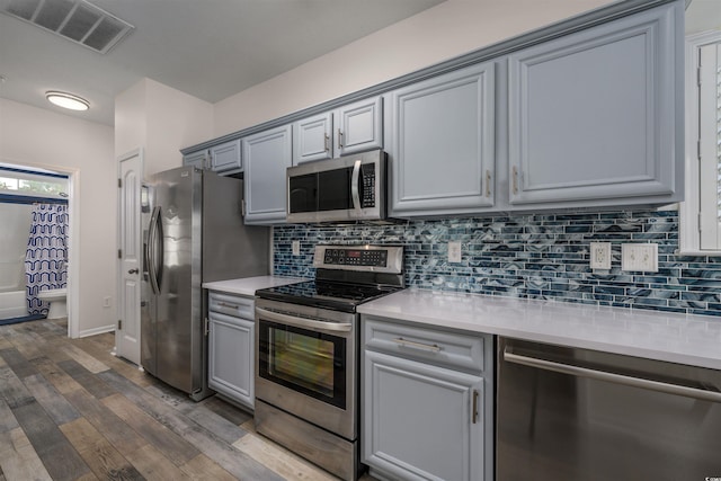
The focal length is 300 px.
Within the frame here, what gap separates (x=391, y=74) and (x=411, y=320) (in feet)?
6.00

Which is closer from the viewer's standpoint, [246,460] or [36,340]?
[246,460]

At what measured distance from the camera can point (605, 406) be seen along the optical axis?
1.01m

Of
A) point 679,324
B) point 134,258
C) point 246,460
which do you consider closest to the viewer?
point 679,324

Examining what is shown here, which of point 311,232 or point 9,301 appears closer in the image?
point 311,232

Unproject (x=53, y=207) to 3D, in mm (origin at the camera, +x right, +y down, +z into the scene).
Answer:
(-5038, -536, 4992)

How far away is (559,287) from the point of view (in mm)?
1594

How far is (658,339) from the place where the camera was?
1.02 m

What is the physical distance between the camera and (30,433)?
192cm

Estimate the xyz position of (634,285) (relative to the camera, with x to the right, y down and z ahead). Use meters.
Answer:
(1.30, 0.21, 1.44)

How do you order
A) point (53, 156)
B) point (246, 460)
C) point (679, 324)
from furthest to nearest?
point (53, 156)
point (246, 460)
point (679, 324)

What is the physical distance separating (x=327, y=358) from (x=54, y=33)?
3170 mm

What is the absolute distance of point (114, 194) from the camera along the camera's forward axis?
13.6ft

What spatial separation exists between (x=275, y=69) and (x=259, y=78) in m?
0.25

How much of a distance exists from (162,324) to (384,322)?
80.4 inches

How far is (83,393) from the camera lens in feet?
7.98

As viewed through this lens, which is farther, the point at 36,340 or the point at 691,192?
the point at 36,340

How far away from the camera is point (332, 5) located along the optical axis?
204cm

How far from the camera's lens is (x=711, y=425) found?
0.88 meters

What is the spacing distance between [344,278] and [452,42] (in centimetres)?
177

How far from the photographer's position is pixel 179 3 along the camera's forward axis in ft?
6.70

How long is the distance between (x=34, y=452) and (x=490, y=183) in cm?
294

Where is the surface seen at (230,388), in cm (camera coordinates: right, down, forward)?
(-93, 106, 219)
